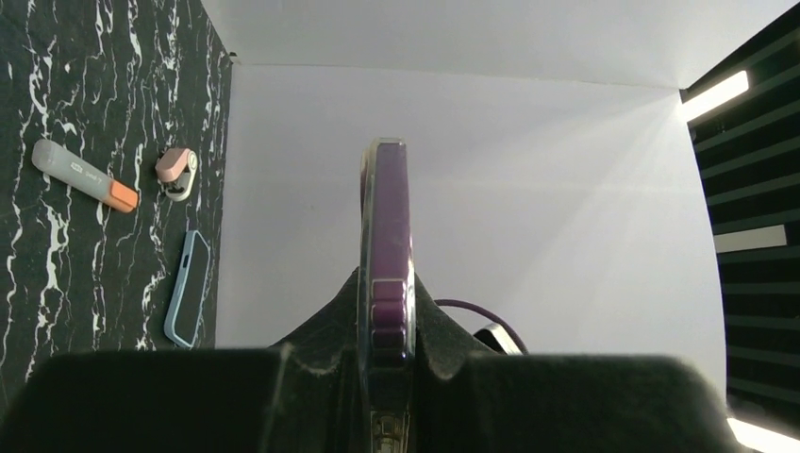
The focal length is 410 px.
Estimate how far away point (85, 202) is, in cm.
34.8
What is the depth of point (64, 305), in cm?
32.4
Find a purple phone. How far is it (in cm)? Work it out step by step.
Location: (387, 313)
Opposite edges: (358, 295), (414, 295)
Span in pixels = 414 - 358 = 56 px
True span: about 1.1 cm
Depth = focal length * true span / span in pixels = 410 * 1.1 / 56 = 8.1 cm
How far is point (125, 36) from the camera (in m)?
0.406
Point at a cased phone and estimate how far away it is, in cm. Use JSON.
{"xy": [184, 311], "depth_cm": 53.1}
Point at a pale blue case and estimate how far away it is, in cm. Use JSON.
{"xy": [192, 235], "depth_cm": 56.1}
